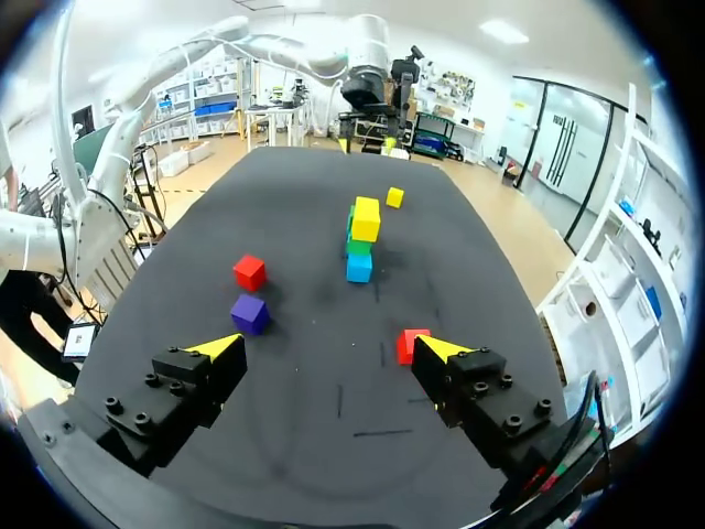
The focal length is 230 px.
Q: Which side of the photo, bottom or top, should a crop start from so that the yellow cube at (394, 195) disappears before the purple cube at (250, 316)?
A. bottom
B. top
A: B
Q: Suppose the lens is sharp at the distance of the purple cube at (250, 316). Is the yellow cube at (394, 195) blurry from being in front of the focus or behind the focus?
A. in front of the focus
B. behind the focus
A: B
Q: Which should a helper touch first if told to work through the objects from right to left in this photo, the yellow cube at (394, 195) or the red cube at (250, 272)?
A. the yellow cube
B. the red cube
A: A
Q: If the two objects switched spots, which would shift left in the camera's view, the yellow cube at (394, 195) or the red cube at (250, 272)?
A. the yellow cube
B. the red cube
A: A
Q: To bring the camera into contact with one of the red cube at (250, 272) or the yellow cube at (394, 195), which needs more travel?
A. the yellow cube
B. the red cube
A: A
